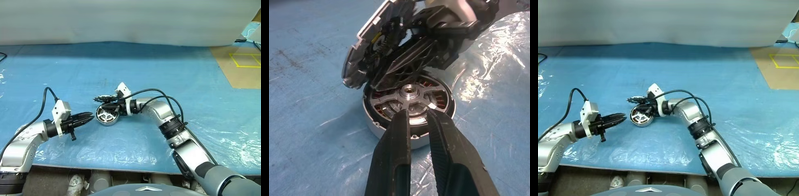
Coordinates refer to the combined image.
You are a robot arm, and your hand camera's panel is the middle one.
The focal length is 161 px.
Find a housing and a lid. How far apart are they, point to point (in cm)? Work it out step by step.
Housing: pixel (375, 129), depth ≈ 13.8 cm
Lid: pixel (371, 45), depth ≈ 11.2 cm
Offset across the image ≈ 6.3 cm
Depth offset = 13.8 − 11.2 = 2.6 cm
Distance = √(offset across the image² + depth offset²) = √(6.3² + 2.6²) = 6.8 cm
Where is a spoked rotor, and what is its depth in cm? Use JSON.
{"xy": [409, 100], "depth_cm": 14.1}
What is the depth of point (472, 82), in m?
0.237
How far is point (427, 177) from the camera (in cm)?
14.2
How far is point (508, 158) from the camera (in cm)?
16.2
